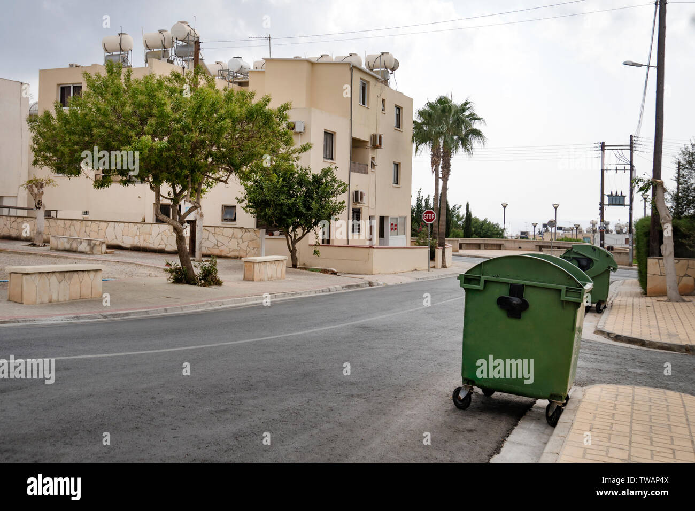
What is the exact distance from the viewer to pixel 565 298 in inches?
219

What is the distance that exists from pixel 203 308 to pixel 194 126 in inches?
189

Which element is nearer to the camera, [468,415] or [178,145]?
[468,415]

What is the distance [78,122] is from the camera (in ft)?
48.8

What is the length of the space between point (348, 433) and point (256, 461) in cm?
101

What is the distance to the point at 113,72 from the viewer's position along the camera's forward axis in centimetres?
1611

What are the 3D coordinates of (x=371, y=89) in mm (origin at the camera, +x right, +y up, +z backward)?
(1367, 9539, -33469)

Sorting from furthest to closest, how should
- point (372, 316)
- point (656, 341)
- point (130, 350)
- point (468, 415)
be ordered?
point (372, 316)
point (656, 341)
point (130, 350)
point (468, 415)

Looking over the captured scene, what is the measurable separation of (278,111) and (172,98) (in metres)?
3.23

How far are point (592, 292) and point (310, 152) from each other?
1699 cm

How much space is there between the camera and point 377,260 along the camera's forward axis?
87.0 feet

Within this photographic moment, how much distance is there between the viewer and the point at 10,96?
35.5 m

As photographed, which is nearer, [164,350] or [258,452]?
[258,452]

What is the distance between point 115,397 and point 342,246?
20.7 metres

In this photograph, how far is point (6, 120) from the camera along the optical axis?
35.3 metres

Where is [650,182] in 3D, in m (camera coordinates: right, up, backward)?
(8.47, 2.04, -16.27)

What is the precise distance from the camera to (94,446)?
4586mm

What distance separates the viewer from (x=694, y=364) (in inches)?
345

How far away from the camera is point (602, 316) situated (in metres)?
13.8

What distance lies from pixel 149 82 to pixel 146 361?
10166 millimetres

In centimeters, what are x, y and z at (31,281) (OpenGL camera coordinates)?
(-704, -58, -1298)
